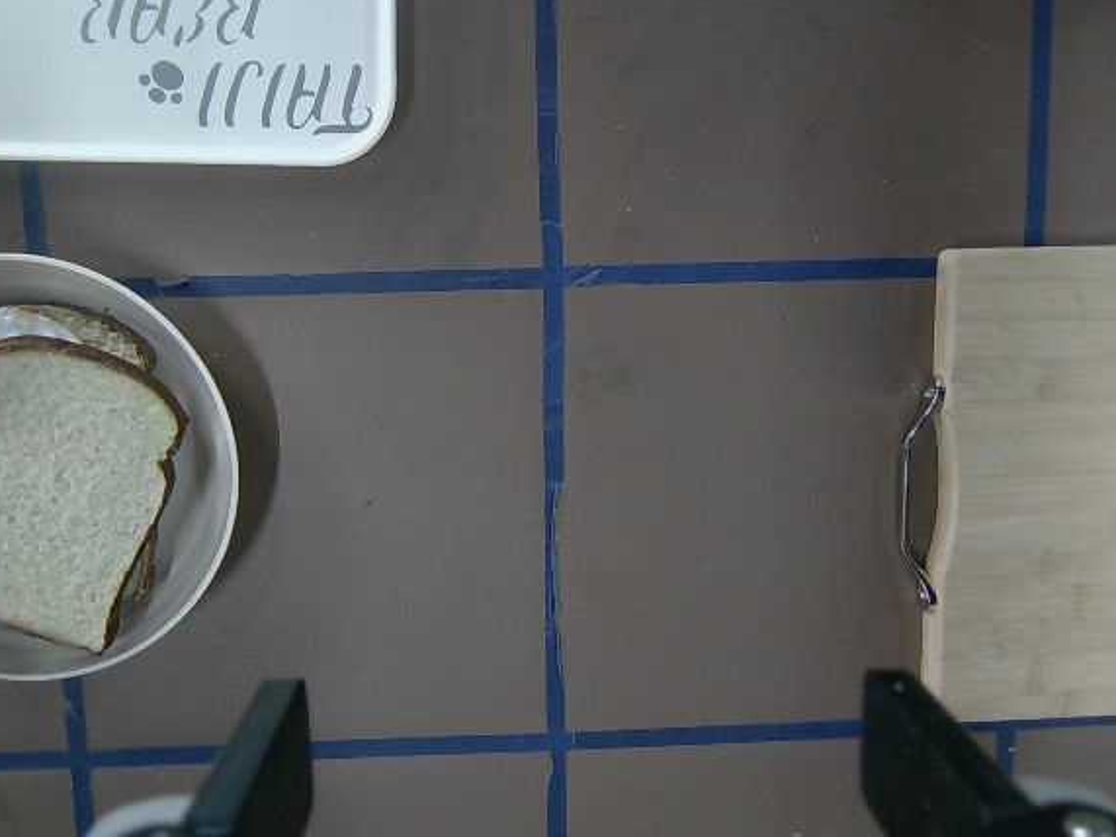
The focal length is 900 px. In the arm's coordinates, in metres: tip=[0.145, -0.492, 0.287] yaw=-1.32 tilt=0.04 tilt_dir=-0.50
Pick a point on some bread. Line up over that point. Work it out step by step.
Bread: pixel (36, 489)
Going straight down, the gripper lands at: (524, 447)
Error right in the picture ~ -0.220 m
Error up in the picture ~ -0.010 m
Picture right, in the arm's axes = (cos(yaw), sin(yaw)) = (cos(-1.32), sin(-1.32)) = (0.248, -0.969)
Picture up, in the arm's axes = (-sin(yaw), cos(yaw)) = (0.969, 0.248)
Move = error right * picture right + error up * picture up = -0.220 * (0.248, -0.969) + (-0.010) * (0.969, 0.248) = (-0.064, 0.211) m
Target = tip + move = (0.145, -0.492) + (-0.064, 0.211) = (0.081, -0.281) m
Length of the move = sqrt((-0.064)**2 + 0.211**2) = 0.220 m
Lined up before moving (within 0.02 m)? 0.220 >= 0.02, so no
